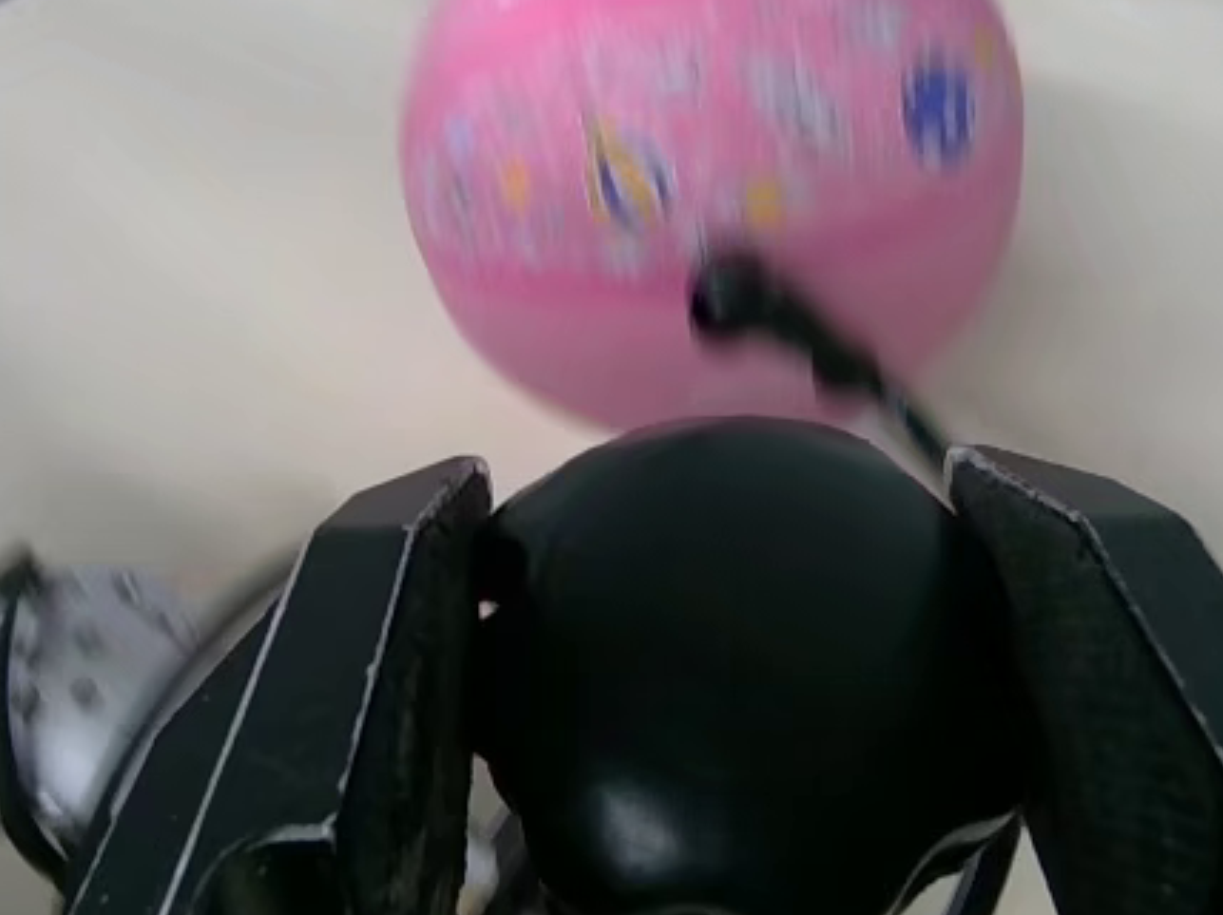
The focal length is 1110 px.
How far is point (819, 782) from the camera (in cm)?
7.3
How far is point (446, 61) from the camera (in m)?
0.308
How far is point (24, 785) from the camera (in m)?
0.247
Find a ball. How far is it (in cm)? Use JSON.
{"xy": [714, 41], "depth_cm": 26.6}
